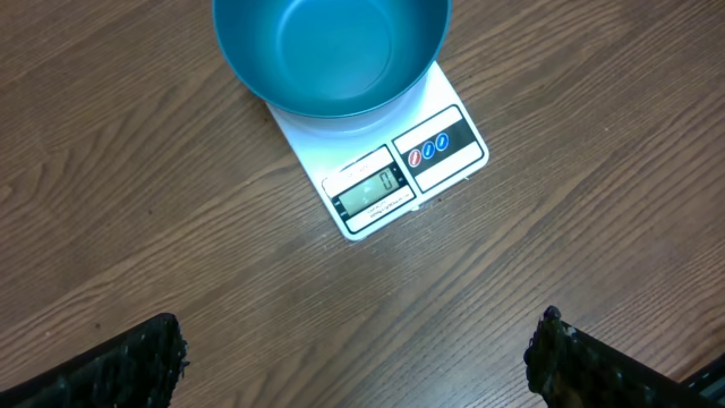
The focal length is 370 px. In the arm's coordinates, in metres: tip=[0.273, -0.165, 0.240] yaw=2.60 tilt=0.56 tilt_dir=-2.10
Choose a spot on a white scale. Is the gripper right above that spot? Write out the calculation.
White scale: at (383, 158)
Spot straight below the gripper: (364, 269)
Error right in the image ≈ 0.017 m
Error up in the image ≈ 0.100 m
Image right, in the arm's axes = (cos(yaw), sin(yaw)) = (cos(2.60), sin(2.60)) = (-0.857, 0.516)
Image up, in the arm's axes = (-sin(yaw), cos(yaw)) = (-0.516, -0.857)
Move = error right * image right + error up * image up = 0.017 * (-0.857, 0.516) + 0.100 * (-0.516, -0.857) = (-0.066, -0.077) m
Target = tip + move = (0.273, -0.165) + (-0.066, -0.077) = (0.207, -0.242) m
Length of the move = sqrt((-0.066)^2 + (-0.077)^2) = 0.101 m
Lined up (within 0.02 m)? 0.101 >= 0.02, so no
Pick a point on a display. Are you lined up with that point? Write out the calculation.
Display: at (381, 185)
Spot straight below the gripper: (364, 269)
Error right in the image ≈ 0.015 m
Error up in the image ≈ 0.076 m
Image right, in the arm's axes = (cos(yaw), sin(yaw)) = (cos(2.60), sin(2.60)) = (-0.857, 0.516)
Image up, in the arm's axes = (-sin(yaw), cos(yaw)) = (-0.516, -0.857)
Move = error right * image right + error up * image up = 0.015 * (-0.857, 0.516) + 0.076 * (-0.516, -0.857) = (-0.052, -0.057) m
Target = tip + move = (0.273, -0.165) + (-0.052, -0.057) = (0.221, -0.222) m
Length of the move = sqrt((-0.052)^2 + (-0.057)^2) = 0.077 m
Lined up (within 0.02 m)? 0.077 >= 0.02, so no
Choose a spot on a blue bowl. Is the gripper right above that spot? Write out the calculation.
Blue bowl: at (329, 56)
Spot straight below the gripper: (364, 269)
Error right in the image ≈ -0.032 m
Error up in the image ≈ 0.186 m
Image right, in the arm's axes = (cos(yaw), sin(yaw)) = (cos(2.60), sin(2.60)) = (-0.857, 0.516)
Image up, in the arm's axes = (-sin(yaw), cos(yaw)) = (-0.516, -0.857)
Move = error right * image right + error up * image up = -0.032 * (-0.857, 0.516) + 0.186 * (-0.516, -0.857) = (-0.069, -0.176) m
Target = tip + move = (0.273, -0.165) + (-0.069, -0.176) = (0.204, -0.341) m
Length of the move = sqrt((-0.069)^2 + (-0.176)^2) = 0.189 m
Lined up (within 0.02 m)? 0.189 >= 0.02, so no
